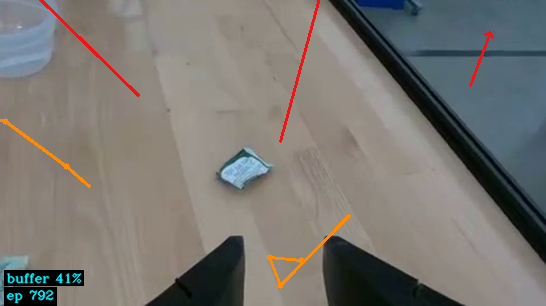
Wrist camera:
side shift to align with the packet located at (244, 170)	Left 1.4 cm
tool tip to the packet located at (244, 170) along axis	22.7 cm
